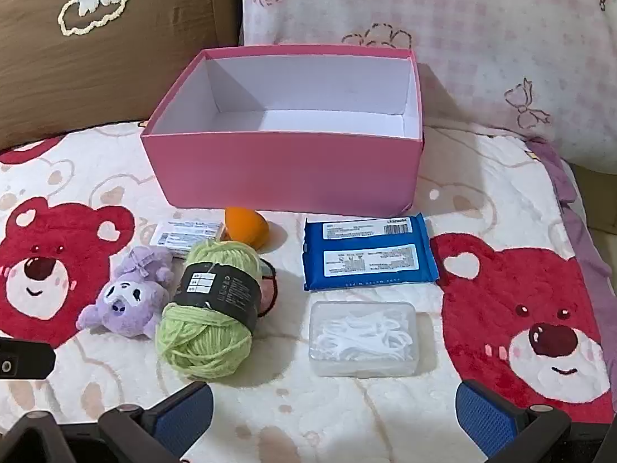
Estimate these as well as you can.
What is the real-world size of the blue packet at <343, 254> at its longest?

12.6 cm

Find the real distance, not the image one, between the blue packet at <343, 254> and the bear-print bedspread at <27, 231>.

43.2 cm

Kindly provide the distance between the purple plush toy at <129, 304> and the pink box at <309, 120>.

34.5 cm

